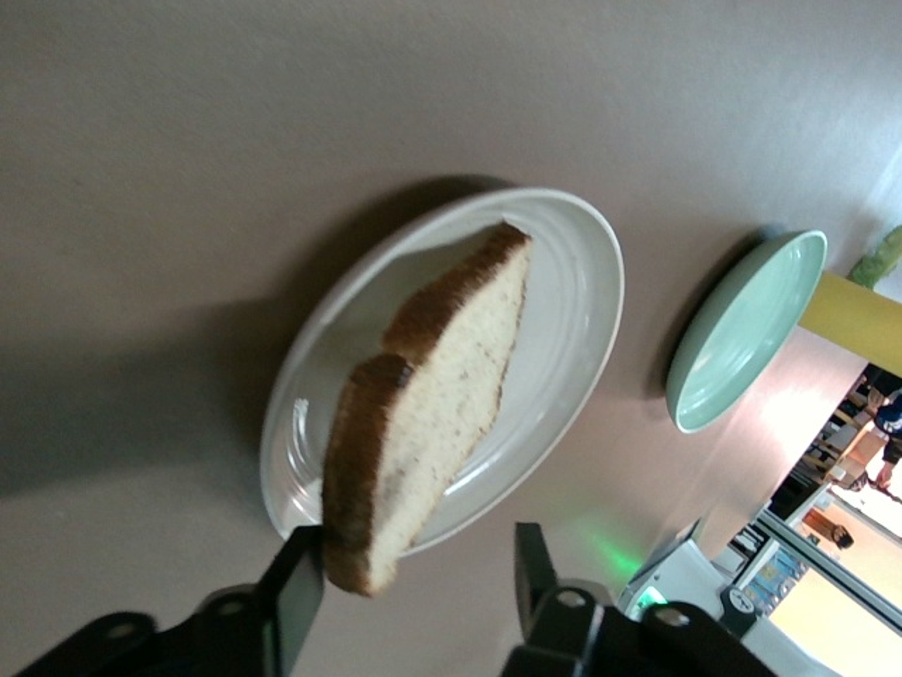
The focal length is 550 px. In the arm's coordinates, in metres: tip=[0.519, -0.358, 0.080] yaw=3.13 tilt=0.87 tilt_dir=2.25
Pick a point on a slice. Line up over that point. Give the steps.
Slice: pixel (417, 405)
Going straight down, the gripper lands at: (395, 517)
Error right in the image ≈ 0.017 m
Error up in the image ≈ 0.033 m
Image right, in the arm's axes = (cos(yaw), sin(yaw)) = (cos(3.13), sin(3.13)) = (-1.000, 0.012)
Image up, in the arm's axes = (-sin(yaw), cos(yaw)) = (-0.012, -1.000)
Move = error right × image right + error up × image up = 0.017 × (-1.000, 0.012) + 0.033 × (-0.012, -1.000) = (-0.017, -0.033) m
Target = tip + move = (0.519, -0.358) + (-0.017, -0.033) = (0.502, -0.391) m
Distance to move = √((-0.017)² + (-0.033)²) = 0.037 m
Lined up already (within 0.02 m)? 0.037 ≥ 0.02, so no
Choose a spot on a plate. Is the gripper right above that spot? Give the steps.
Plate: pixel (574, 285)
Going straight down, the gripper lands at: (395, 517)
Error right in the image ≈ 0.146 m
Error up in the image ≈ -0.007 m, ignoring height (the point only appears above the landing spot because of the viewpoint)
Image right, in the arm's axes = (cos(yaw), sin(yaw)) = (cos(3.13), sin(3.13)) = (-1.000, 0.012)
Image up, in the arm's axes = (-sin(yaw), cos(yaw)) = (-0.012, -1.000)
Move = error right × image right + error up × image up = 0.146 × (-1.000, 0.012) + (-0.007) × (-0.012, -1.000) = (-0.146, 0.009) m
Target = tip + move = (0.519, -0.358) + (-0.146, 0.009) = (0.373, -0.349) m
Distance to move = √((-0.146)² + 0.009²) = 0.146 m
Lined up (within 0.02 m)? 0.146 ≥ 0.02, so no
